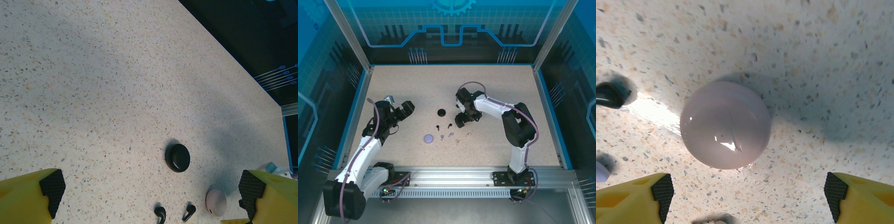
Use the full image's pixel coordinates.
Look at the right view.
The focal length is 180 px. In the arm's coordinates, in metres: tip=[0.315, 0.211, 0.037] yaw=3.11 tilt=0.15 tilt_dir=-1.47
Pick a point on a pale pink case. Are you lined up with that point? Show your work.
Pale pink case: pixel (725, 124)
Where the gripper would land: (748, 166)
Offset right in the picture ≈ -0.011 m
Offset up in the picture ≈ 0.027 m
Picture right, in the arm's axes = (cos(yaw), sin(yaw)) = (cos(3.11), sin(3.11)) = (-1.000, 0.032)
Picture up, in the arm's axes = (-sin(yaw), cos(yaw)) = (-0.032, -1.000)
Move = offset right × picture right + offset up × picture up = -0.011 × (-1.000, 0.032) + 0.027 × (-0.032, -1.000) = (0.010, -0.027) m
New position = tip + move = (0.315, 0.211) + (0.010, -0.027) = (0.325, 0.184) m
Distance to move = √(0.010² + (-0.027)²) = 0.029 m
Lined up (within 0.02 m)? 0.029 ≥ 0.02, so no
